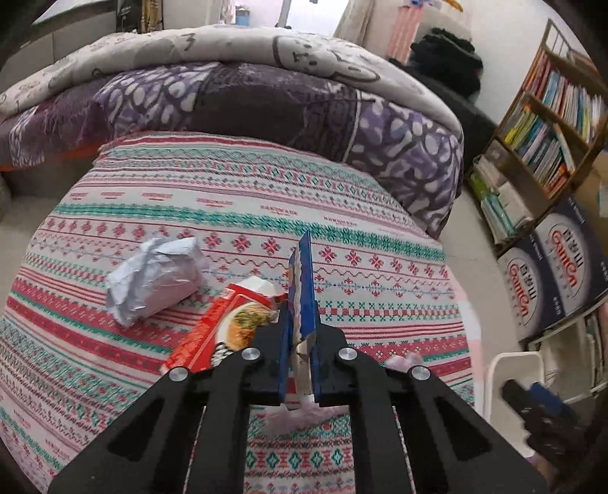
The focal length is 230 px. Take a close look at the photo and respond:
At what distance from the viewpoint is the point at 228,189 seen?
0.257 metres

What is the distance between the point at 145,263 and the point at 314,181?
0.229m

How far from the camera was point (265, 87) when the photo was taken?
303mm

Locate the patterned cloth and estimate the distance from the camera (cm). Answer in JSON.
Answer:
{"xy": [228, 213], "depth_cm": 23.3}

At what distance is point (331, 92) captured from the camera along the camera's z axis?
32.1cm

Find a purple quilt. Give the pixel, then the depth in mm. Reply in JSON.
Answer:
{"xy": [266, 95], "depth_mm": 307}

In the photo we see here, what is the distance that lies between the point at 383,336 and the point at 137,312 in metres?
0.219

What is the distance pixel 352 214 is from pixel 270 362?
23.6 centimetres

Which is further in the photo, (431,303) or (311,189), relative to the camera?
(311,189)

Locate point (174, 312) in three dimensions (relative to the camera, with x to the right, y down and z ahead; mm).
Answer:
(-109, 53, 179)

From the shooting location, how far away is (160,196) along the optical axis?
9.04 inches

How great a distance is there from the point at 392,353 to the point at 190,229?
0.233 metres

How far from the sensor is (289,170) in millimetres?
301

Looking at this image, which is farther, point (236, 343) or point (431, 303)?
point (431, 303)

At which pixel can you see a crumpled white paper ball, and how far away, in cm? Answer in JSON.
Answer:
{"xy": [156, 281], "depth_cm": 15.0}

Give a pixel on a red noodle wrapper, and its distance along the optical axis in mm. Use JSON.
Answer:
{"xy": [213, 334], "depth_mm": 139}

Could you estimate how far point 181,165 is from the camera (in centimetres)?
26.7

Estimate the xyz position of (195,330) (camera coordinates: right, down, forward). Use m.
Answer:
(-0.071, 0.054, 0.143)

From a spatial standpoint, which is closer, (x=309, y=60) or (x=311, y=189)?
(x=311, y=189)

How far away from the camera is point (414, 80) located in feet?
1.347

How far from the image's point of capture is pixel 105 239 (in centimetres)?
19.2

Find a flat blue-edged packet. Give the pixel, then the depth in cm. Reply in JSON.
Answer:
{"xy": [304, 289], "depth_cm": 11.0}
